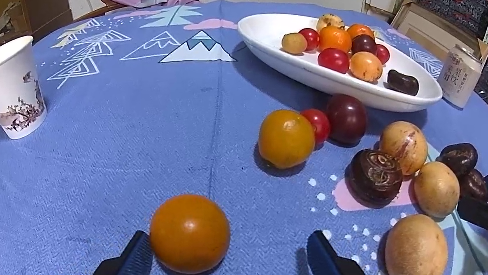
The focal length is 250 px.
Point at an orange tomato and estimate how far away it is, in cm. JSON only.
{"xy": [189, 233], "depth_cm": 10.1}
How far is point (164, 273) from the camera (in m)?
0.12
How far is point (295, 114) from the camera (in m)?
0.15
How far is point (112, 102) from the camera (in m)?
0.22
